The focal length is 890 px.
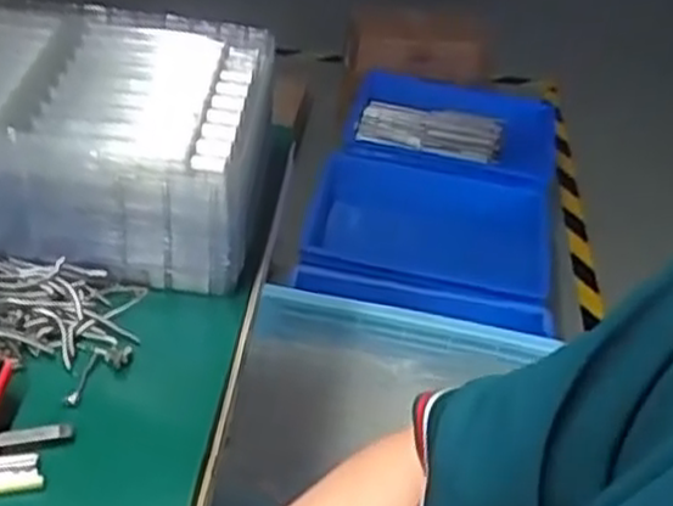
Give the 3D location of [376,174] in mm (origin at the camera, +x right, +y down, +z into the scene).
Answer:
(71, -142, 1618)

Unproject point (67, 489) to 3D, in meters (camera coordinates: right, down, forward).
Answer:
(-0.134, 0.119, 0.440)

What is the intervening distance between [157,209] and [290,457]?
40.0 cm

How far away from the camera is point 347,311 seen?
3.104 feet

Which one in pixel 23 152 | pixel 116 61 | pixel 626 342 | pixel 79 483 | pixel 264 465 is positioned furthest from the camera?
pixel 264 465

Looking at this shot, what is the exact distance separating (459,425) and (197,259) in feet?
0.730

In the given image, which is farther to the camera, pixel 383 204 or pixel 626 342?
pixel 383 204

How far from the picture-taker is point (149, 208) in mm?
512

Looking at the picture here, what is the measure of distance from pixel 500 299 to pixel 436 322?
0.456 meters

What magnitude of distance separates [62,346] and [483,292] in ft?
3.127

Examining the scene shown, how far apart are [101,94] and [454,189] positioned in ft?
3.814

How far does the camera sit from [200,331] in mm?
534

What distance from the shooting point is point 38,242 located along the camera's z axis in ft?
1.752

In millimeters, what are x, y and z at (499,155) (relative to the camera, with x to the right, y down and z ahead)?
(322, -195, 1809)

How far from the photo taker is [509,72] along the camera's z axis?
84.74 inches

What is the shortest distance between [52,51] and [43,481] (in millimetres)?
272

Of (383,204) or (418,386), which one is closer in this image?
(418,386)

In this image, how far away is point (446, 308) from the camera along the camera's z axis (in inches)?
53.90

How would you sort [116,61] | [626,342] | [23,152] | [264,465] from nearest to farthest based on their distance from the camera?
1. [626,342]
2. [23,152]
3. [116,61]
4. [264,465]

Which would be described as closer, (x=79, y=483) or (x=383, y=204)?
(x=79, y=483)

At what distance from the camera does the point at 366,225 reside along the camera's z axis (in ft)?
5.288

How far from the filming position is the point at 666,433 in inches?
9.92

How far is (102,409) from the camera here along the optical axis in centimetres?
48.1
